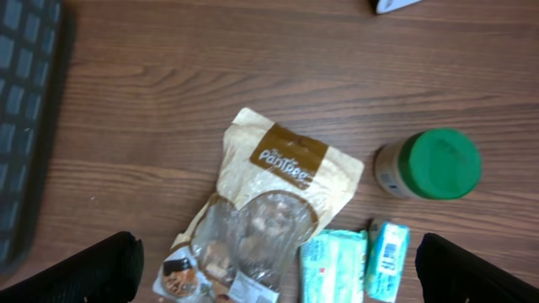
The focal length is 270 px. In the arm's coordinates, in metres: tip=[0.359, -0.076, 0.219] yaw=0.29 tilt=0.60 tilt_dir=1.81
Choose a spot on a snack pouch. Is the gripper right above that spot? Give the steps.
Snack pouch: pixel (289, 179)
Going straight down, the gripper lands at: (263, 211)
Gap right in the picture ≈ 0.028 m
Gap up in the picture ≈ 0.033 m
Picture right, in the arm's axes = (cos(yaw), sin(yaw)) = (cos(0.29), sin(0.29)) = (0.958, 0.286)
Picture up, in the arm's axes = (-sin(yaw), cos(yaw)) = (-0.286, 0.958)
Move = gap right × picture right + gap up × picture up = 0.028 × (0.958, 0.286) + 0.033 × (-0.286, 0.958) = (0.017, 0.040) m
New position = tip + move = (0.359, -0.076) + (0.017, 0.040) = (0.376, -0.036) m
Length of the move = √(0.017² + 0.040²) = 0.043 m
Lined up (within 0.02 m)? 0.043 ≥ 0.02, so no
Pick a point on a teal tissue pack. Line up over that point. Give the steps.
Teal tissue pack: pixel (388, 234)
Going straight down, the gripper lands at: (263, 211)
Gap right in the picture ≈ 0.125 m
Gap up in the picture ≈ -0.021 m
Picture right, in the arm's axes = (cos(yaw), sin(yaw)) = (cos(0.29), sin(0.29)) = (0.958, 0.286)
Picture up, in the arm's axes = (-sin(yaw), cos(yaw)) = (-0.286, 0.958)
Move = gap right × picture right + gap up × picture up = 0.125 × (0.958, 0.286) + (-0.021) × (-0.286, 0.958) = (0.126, 0.016) m
New position = tip + move = (0.359, -0.076) + (0.126, 0.016) = (0.485, -0.060) m
Length of the move = √(0.126² + 0.016²) = 0.127 m
Already lined up (within 0.02 m)? 0.127 ≥ 0.02, so no
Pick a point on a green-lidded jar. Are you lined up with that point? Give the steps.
Green-lidded jar: pixel (427, 165)
Going straight down, the gripper lands at: (263, 211)
Gap right in the picture ≈ 0.147 m
Gap up in the picture ≈ 0.045 m
Picture right, in the arm's axes = (cos(yaw), sin(yaw)) = (cos(0.29), sin(0.29)) = (0.958, 0.286)
Picture up, in the arm's axes = (-sin(yaw), cos(yaw)) = (-0.286, 0.958)
Move = gap right × picture right + gap up × picture up = 0.147 × (0.958, 0.286) + 0.045 × (-0.286, 0.958) = (0.128, 0.085) m
New position = tip + move = (0.359, -0.076) + (0.128, 0.085) = (0.487, 0.009) m
Length of the move = √(0.128² + 0.085²) = 0.154 m
Lined up (within 0.02 m)? 0.154 ≥ 0.02, so no
